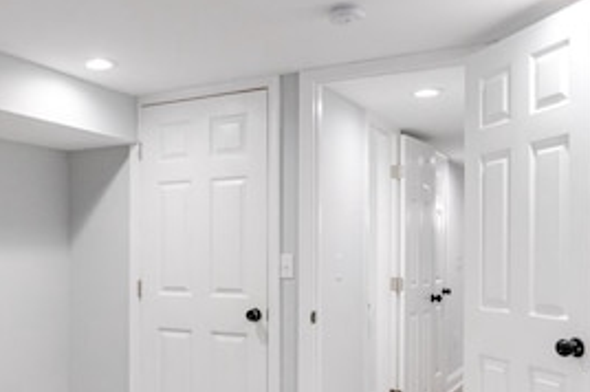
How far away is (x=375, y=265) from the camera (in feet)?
17.2

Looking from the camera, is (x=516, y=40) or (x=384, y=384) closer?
(x=516, y=40)

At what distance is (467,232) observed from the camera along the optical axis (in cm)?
316

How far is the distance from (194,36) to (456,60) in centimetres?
116

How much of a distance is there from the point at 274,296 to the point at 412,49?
4.39ft

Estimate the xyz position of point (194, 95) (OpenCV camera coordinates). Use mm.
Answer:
(-572, -548, 3914)

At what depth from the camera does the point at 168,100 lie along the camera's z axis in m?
3.98

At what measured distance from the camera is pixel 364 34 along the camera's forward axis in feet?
10.3

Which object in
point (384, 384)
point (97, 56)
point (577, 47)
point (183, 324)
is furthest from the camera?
point (384, 384)

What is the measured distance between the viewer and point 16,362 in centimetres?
372

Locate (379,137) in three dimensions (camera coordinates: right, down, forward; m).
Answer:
(0.54, -0.38, 5.10)

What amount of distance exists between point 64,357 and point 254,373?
50.6 inches

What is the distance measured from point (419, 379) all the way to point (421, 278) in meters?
0.76

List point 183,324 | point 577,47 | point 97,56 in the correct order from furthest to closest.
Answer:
point 183,324, point 97,56, point 577,47

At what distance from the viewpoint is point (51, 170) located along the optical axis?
410 cm

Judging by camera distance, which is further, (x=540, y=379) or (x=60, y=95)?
(x=60, y=95)

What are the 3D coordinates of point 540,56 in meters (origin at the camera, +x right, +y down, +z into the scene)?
(0.84, -0.48, 2.79)

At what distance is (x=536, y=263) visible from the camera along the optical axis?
2.74 meters

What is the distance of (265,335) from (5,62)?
1.88m

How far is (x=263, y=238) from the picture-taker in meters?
3.71

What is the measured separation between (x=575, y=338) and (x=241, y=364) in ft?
5.75

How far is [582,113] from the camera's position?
2.57 m
